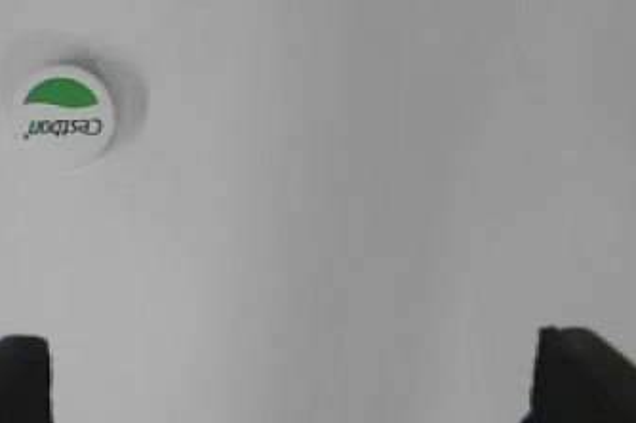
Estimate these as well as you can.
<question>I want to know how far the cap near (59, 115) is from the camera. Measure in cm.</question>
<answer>roughly 28.0 centimeters</answer>
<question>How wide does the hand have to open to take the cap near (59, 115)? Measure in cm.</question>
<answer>roughly 3.0 centimeters</answer>
